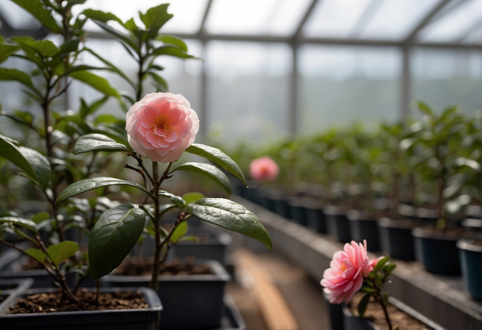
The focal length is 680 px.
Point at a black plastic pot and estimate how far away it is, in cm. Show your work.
Position in the image: (205, 246)
Opposite edges: (172, 249), (230, 243)
Span in the image = sqrt((230 - 172)**2 + (249 - 243)**2) = 58 px
Actual span ~ 10.9 cm
Distance = focal length * actual span / span in the image = 680 * 10.9 / 58 = 127.8 cm
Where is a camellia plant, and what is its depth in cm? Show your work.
Position in the image: (163, 146)
Opposite edges: (96, 278), (196, 114)
Span in the image = sqrt((196 - 96)**2 + (278 - 114)**2) = 192 px
Actual span ~ 21.1 cm
Distance = focal length * actual span / span in the image = 680 * 21.1 / 192 = 74.7 cm
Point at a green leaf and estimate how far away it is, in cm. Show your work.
Position in the image: (95, 185)
Opposite edges: (60, 192), (145, 188)
Span in the image = sqrt((145 - 60)**2 + (192 - 188)**2) = 85 px
Actual span ~ 9.3 cm
Distance = focal length * actual span / span in the image = 680 * 9.3 / 85 = 74.4 cm
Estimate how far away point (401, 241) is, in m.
1.255
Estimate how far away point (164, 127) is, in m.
0.744
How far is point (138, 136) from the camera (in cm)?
73.8
